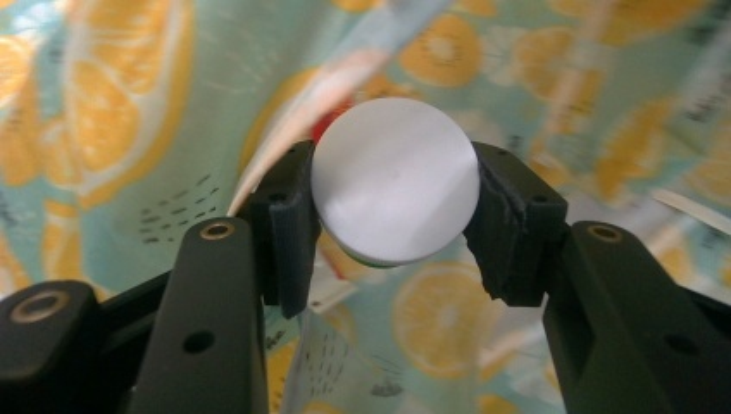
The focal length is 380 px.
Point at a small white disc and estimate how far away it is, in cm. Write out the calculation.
Position in the image: (395, 180)
Opposite edges: (316, 206), (475, 153)
Span in pixels = sqrt((475 - 316)^2 + (206 - 153)^2) = 168 px
True span: about 4.4 cm
Distance from the camera = focal length * true span / span in pixels = 380 * 4.4 / 168 = 10.0 cm
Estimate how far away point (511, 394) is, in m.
0.159
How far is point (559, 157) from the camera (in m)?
0.194
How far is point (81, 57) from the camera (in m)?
0.205
